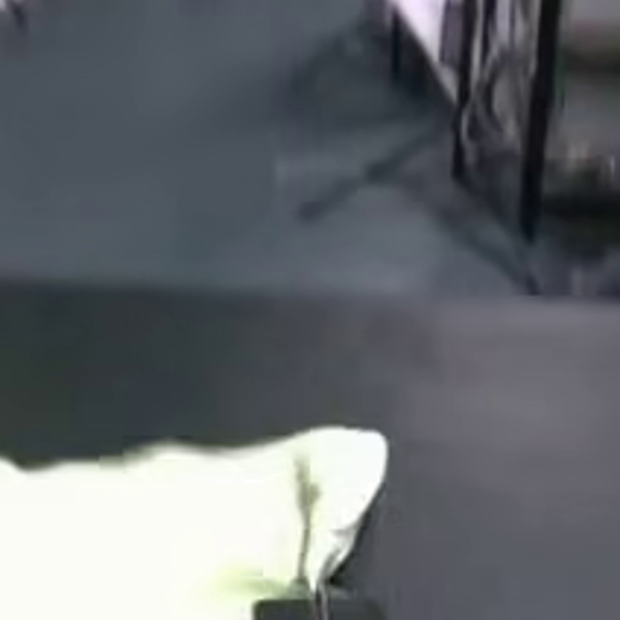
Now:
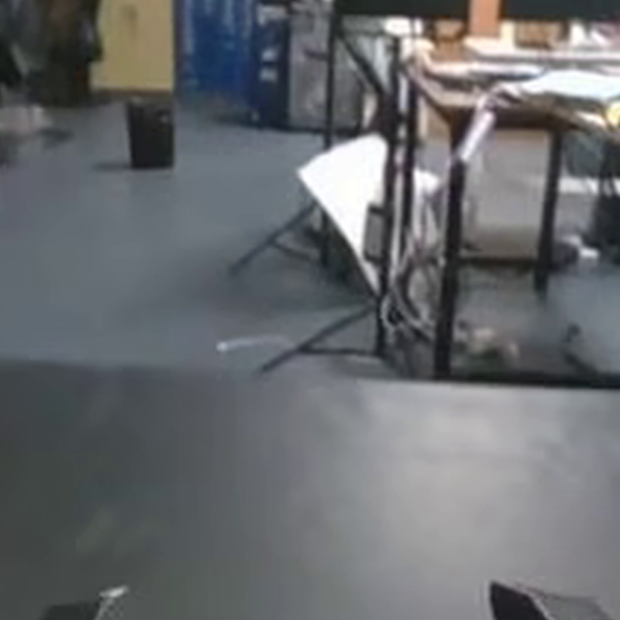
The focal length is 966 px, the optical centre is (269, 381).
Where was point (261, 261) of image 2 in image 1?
[326, 71]
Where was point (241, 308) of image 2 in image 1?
[302, 127]
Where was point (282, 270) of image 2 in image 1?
[348, 81]
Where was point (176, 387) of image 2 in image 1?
[119, 335]
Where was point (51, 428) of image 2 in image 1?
out of view
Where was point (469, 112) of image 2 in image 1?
out of view
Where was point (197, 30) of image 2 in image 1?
out of view
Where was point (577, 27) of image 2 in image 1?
out of view
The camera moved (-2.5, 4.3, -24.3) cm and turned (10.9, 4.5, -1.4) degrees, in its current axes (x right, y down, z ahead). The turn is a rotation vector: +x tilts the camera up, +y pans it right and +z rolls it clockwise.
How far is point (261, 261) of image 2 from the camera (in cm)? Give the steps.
In image 1: (326, 71)
Lens distortion: small
Corrected for the turn = (326, 71) rotated by (-10.9, -4.5, 1.4) degrees = (254, 265)
Parallax in x = 254 - 261 = -7 px, too small to triangulate
Estimated depth ~ 369.4 cm
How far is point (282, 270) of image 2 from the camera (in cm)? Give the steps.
In image 1: (348, 81)
Lens distortion: small
Corrected for the turn = (348, 81) rotated by (-10.9, -4.5, 1.4) degrees = (275, 275)
Parallax in x = 275 - 282 = -7 px, too small to triangulate
Estimated depth ~ 357.3 cm
